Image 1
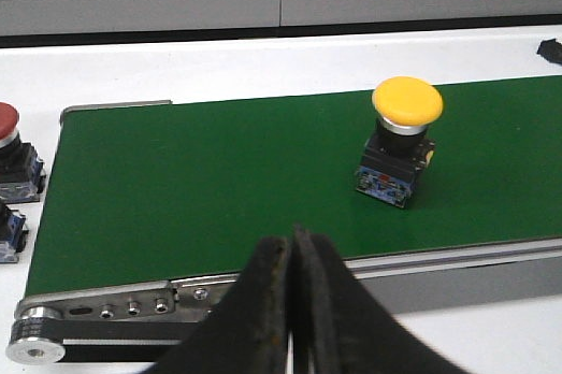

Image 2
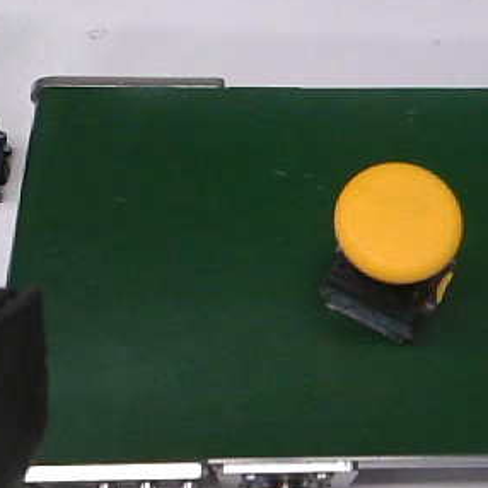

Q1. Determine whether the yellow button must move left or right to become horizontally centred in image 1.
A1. left

